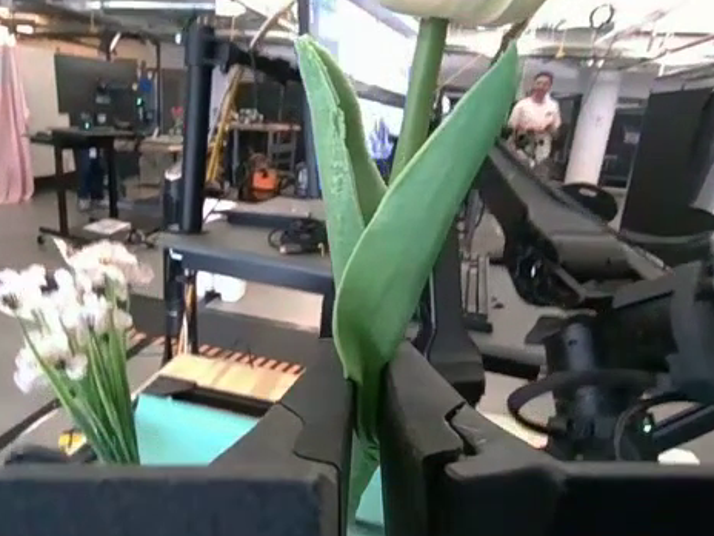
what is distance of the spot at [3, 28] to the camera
About 4.21 metres

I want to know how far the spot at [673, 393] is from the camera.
About 0.30 metres

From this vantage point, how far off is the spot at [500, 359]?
About 0.83 metres

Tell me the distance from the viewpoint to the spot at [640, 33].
About 4.43 metres

